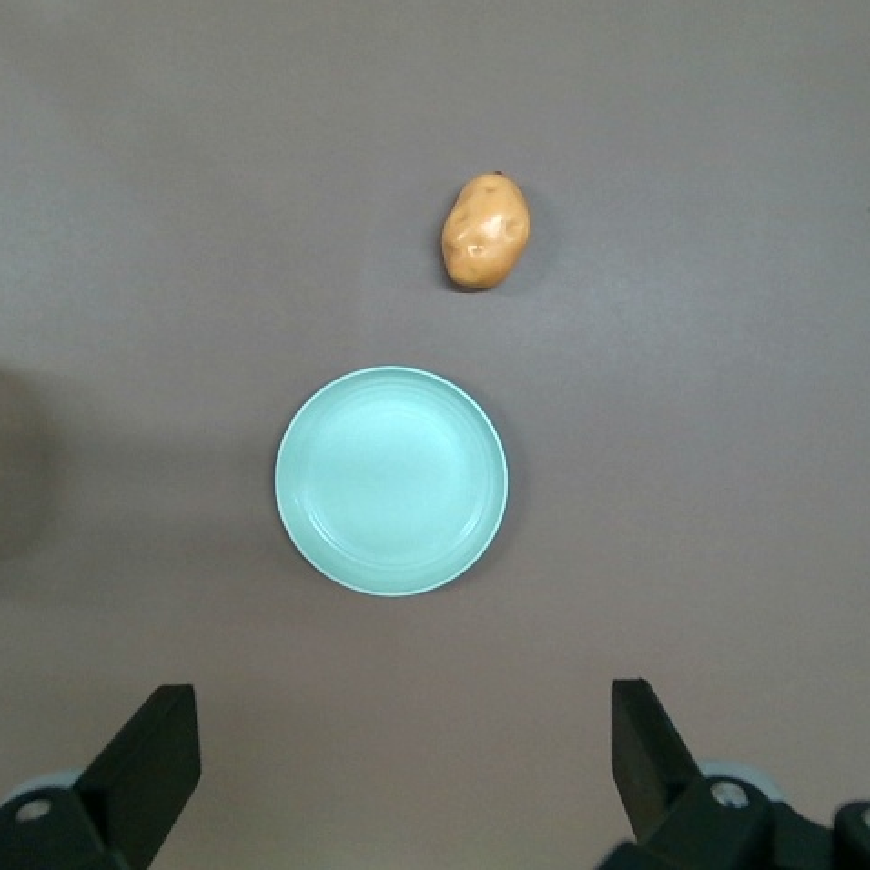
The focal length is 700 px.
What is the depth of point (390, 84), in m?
0.588
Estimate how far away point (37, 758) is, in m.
0.649
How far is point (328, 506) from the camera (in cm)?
61.6
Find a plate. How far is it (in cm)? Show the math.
Pixel: (394, 470)
Edges: (310, 399), (472, 561)
Span in the image = √((472 - 310)² + (561 - 399)²) = 229 px
True span ≈ 19.7 cm
Depth = focal length × true span / span in the image = 700 × 19.7 / 229 = 60.2 cm
